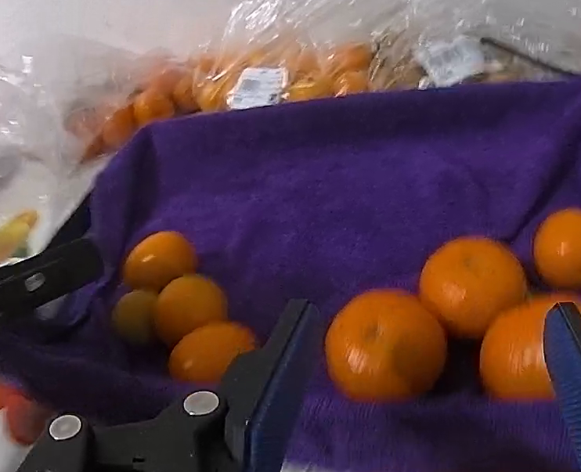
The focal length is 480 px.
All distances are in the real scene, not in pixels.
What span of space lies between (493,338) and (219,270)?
5.97 inches

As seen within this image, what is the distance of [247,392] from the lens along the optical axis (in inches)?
3.46

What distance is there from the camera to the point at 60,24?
531 millimetres

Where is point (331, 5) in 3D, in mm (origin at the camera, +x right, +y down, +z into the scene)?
(26, -191, 371)

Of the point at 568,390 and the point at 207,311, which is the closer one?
the point at 568,390

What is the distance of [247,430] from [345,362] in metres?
0.082

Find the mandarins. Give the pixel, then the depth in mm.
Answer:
[476, 281], 159 mm

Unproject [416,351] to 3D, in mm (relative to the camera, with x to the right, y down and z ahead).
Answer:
(39, 38, 149)

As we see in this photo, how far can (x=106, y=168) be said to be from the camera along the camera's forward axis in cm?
32.0

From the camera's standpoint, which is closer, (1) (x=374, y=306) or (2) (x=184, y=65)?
(1) (x=374, y=306)

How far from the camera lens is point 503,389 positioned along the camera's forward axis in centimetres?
12.8

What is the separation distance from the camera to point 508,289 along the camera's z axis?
0.155 meters

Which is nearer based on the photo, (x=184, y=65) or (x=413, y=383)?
(x=413, y=383)

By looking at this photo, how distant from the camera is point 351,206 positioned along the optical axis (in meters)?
0.257

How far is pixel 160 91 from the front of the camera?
0.438 metres

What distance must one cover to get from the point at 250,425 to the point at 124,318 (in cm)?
15.3

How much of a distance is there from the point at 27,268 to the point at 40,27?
0.521 meters

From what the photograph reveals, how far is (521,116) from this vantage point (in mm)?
246
